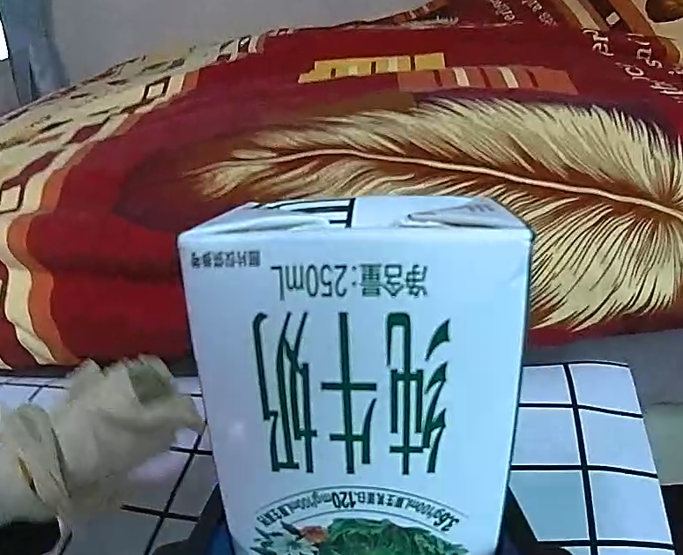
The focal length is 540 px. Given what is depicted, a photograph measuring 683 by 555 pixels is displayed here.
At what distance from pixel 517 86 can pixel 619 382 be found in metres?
0.28

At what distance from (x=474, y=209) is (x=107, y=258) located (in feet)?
0.93

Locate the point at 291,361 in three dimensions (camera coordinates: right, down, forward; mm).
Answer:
(-8, 13, 82)

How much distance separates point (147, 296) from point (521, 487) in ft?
0.77

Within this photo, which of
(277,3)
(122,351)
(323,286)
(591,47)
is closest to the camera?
(323,286)

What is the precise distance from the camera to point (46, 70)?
1.70m

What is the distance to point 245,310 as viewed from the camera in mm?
80

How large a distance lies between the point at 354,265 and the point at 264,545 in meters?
0.06

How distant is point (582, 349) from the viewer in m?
0.28

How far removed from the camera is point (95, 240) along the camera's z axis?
32.3cm

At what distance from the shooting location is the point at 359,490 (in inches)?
3.40

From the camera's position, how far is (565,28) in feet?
2.15

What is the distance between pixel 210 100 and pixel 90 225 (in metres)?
0.23

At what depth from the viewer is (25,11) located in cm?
155.8

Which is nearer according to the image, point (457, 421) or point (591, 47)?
point (457, 421)

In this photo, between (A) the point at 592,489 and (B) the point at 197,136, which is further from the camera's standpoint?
(B) the point at 197,136

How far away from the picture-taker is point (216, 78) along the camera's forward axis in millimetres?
669

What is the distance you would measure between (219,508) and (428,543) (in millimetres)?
42

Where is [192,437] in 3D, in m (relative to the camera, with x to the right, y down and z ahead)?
(-0.076, 0.079, 0.258)

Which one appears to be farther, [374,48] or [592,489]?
[374,48]

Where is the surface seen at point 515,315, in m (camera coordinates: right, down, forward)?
(0.025, 0.005, 0.076)

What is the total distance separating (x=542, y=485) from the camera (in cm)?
20.2

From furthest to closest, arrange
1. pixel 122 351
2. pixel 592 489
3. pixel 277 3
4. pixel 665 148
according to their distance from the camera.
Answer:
pixel 277 3
pixel 122 351
pixel 665 148
pixel 592 489
